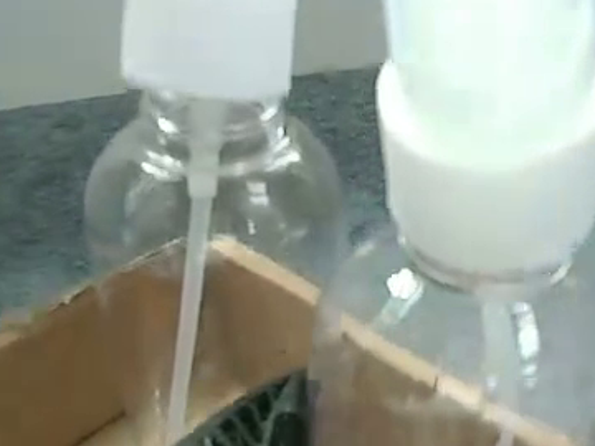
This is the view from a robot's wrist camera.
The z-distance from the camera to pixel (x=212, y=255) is 0.118 m.
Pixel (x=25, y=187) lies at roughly 0.270 m from the camera.
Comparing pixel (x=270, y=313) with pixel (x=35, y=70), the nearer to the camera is pixel (x=270, y=313).
